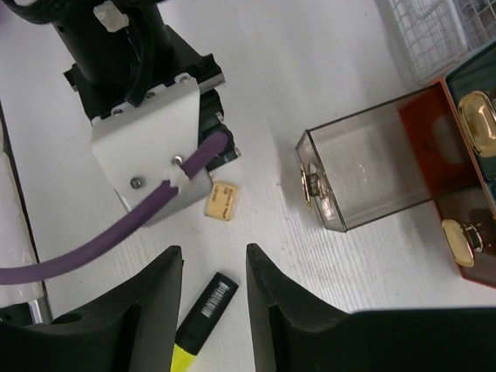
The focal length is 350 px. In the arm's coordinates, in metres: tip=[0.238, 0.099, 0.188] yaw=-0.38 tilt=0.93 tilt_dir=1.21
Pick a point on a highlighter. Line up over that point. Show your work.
Highlighter: at (198, 326)
Spot straight below the gripper: (226, 240)
Error right in the image ≈ -0.025 m
Error up in the image ≈ -0.076 m
Image right, in the arm's axes = (cos(yaw), sin(yaw)) = (cos(-0.38), sin(-0.38)) = (0.929, -0.371)
Image up, in the arm's axes = (-sin(yaw), cos(yaw)) = (0.371, 0.929)
Move = error right × image right + error up × image up = -0.025 × (0.929, -0.371) + (-0.076) × (0.371, 0.929) = (-0.051, -0.061) m
Target = tip + move = (0.238, 0.099) + (-0.051, -0.061) = (0.187, 0.038) m
Distance to move = √((-0.051)² + (-0.061)²) = 0.080 m
Lined up before moving (within 0.02 m)? 0.080 ≥ 0.02, so no
